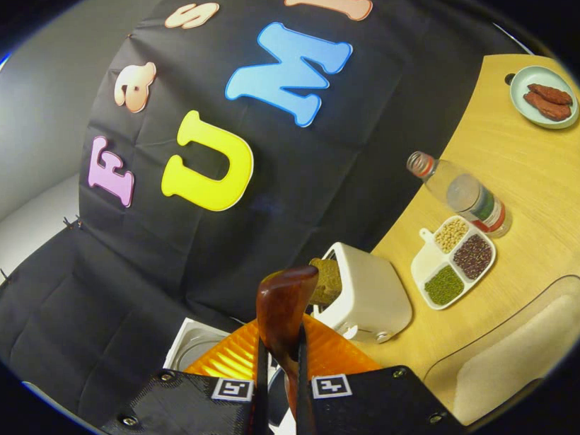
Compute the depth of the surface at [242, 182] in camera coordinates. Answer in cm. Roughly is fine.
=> Somewhere near 67 centimeters.
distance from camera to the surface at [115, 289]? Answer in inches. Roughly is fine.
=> 30 inches.
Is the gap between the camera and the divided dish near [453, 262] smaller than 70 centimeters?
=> yep
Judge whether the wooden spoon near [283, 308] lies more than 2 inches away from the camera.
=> yep
